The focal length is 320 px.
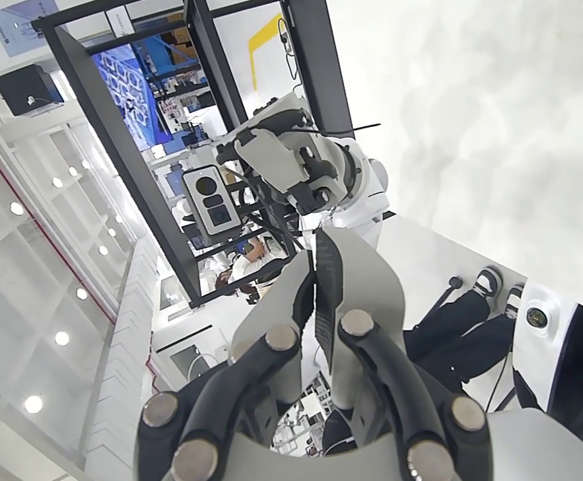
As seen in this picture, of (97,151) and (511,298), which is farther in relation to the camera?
(97,151)

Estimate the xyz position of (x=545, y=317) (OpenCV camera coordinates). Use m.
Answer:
(0.507, 0.162, 0.586)

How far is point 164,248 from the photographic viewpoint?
0.893 meters

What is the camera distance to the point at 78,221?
4978mm

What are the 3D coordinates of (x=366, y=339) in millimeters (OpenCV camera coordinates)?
(18, 25, 77)

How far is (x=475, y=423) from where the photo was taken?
6.3 centimetres

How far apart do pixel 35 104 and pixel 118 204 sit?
209.4 centimetres

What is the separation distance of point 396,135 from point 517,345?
0.584 meters

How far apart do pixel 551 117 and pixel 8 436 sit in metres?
3.544

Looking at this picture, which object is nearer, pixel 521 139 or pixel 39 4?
pixel 521 139

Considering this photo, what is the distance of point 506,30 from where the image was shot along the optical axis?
255 millimetres

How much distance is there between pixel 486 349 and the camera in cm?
91.8

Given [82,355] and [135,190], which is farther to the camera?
[82,355]

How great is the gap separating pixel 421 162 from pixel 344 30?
0.815ft

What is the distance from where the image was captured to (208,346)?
508.5 centimetres

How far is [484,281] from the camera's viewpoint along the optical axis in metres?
1.002

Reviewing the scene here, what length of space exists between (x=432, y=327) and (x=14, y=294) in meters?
4.262

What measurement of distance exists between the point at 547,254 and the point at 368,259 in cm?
33.7

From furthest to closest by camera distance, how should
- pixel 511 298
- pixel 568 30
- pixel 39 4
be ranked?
pixel 39 4, pixel 511 298, pixel 568 30

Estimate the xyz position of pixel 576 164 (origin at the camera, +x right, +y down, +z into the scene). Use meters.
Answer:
(0.251, -0.065, 0.249)

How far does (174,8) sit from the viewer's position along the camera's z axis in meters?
3.754

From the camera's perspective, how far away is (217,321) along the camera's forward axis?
197.86 inches

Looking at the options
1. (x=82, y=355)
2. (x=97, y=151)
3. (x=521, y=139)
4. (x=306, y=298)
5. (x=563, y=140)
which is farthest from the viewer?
(x=97, y=151)
